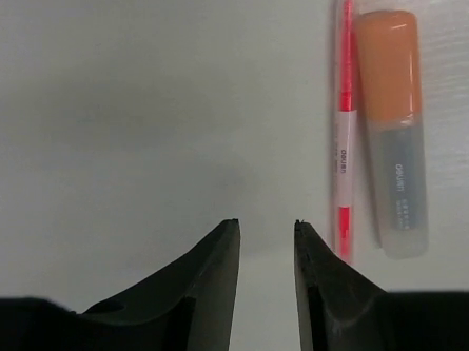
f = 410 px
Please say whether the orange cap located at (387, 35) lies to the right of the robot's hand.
yes
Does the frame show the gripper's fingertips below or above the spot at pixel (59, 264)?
above
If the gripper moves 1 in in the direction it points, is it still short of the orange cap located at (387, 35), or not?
yes
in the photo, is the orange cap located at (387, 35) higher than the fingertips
yes
